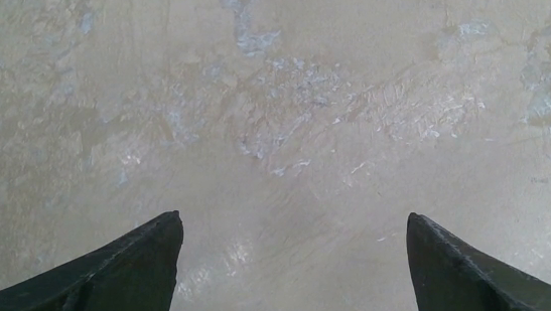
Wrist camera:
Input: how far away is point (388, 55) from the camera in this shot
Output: 30.6 centimetres or so.
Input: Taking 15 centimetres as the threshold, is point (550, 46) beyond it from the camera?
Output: Yes
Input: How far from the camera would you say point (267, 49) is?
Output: It's roughly 31.5 centimetres from the lens.
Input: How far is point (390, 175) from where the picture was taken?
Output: Estimated at 29.5 centimetres.
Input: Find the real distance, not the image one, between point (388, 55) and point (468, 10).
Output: I'd say 7.0 centimetres.
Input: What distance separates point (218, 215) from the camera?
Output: It's about 30.3 centimetres away.
